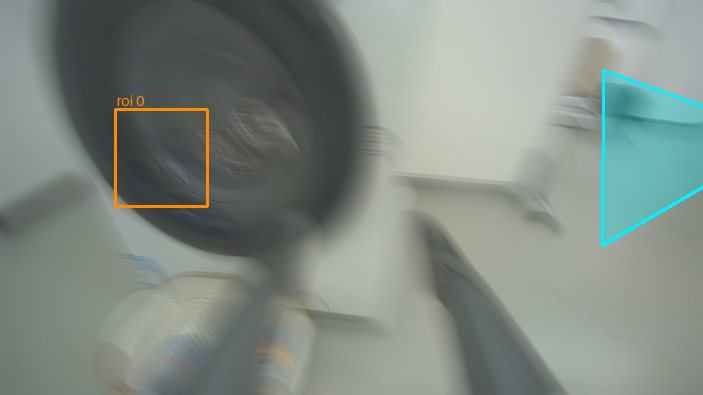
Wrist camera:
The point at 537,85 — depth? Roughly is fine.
Approximately 87cm.

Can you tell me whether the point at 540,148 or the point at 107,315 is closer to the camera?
I'd say the point at 107,315.

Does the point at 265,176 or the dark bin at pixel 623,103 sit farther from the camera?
The dark bin at pixel 623,103 is the farther one.

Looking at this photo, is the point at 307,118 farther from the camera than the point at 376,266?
no

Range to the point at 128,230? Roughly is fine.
That's 53cm.

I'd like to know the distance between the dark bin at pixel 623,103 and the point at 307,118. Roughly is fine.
About 325cm, straight-line.

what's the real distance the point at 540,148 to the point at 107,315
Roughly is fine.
Somewhere around 140cm.

